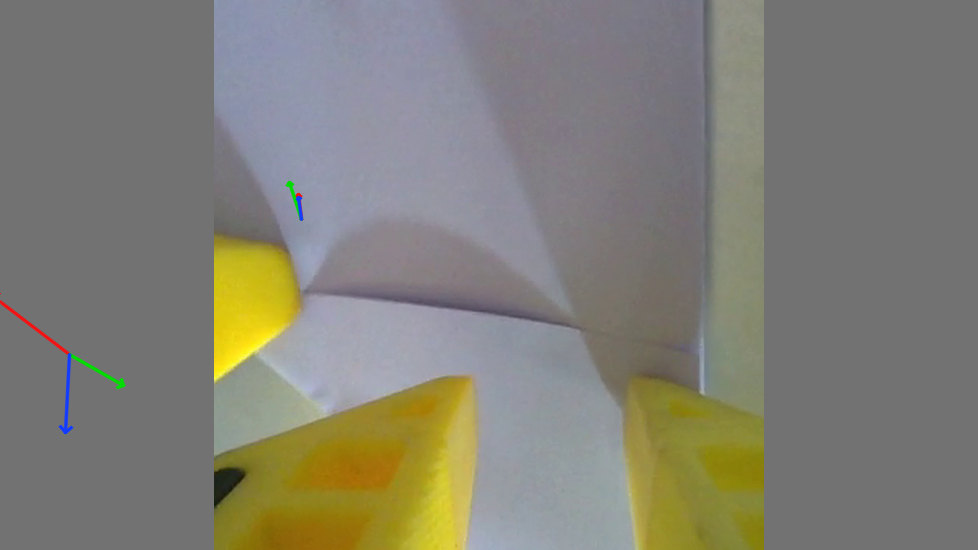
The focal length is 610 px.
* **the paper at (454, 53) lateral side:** left
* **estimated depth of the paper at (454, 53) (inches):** 4
